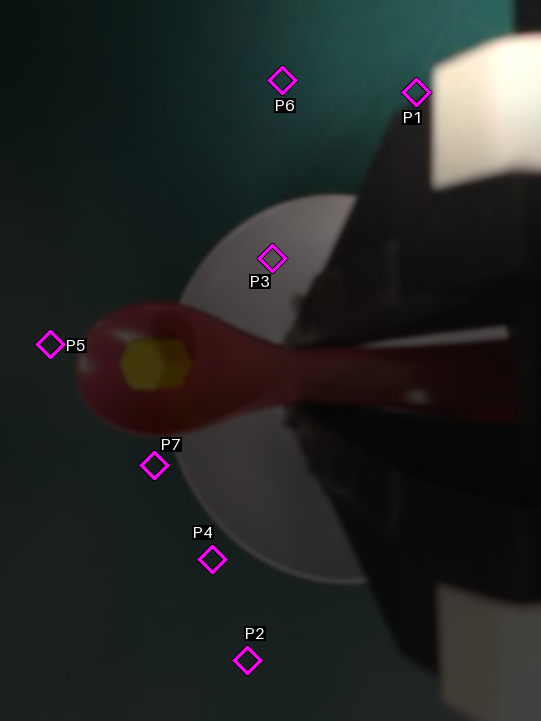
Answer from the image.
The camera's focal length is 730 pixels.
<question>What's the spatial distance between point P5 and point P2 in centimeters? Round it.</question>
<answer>~22 centimetres</answer>
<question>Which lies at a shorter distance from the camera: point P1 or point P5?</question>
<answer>point P1</answer>
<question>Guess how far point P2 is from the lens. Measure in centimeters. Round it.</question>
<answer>~40 centimetres</answer>
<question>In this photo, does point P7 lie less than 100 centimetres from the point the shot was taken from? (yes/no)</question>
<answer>yes</answer>
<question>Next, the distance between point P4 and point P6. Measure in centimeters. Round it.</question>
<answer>~26 centimetres</answer>
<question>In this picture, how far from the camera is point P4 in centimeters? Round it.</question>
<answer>~41 centimetres</answer>
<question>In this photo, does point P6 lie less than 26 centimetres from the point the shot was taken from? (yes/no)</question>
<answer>no</answer>
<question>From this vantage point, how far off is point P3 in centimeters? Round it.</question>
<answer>~32 centimetres</answer>
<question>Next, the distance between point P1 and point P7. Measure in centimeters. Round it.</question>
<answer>~24 centimetres</answer>
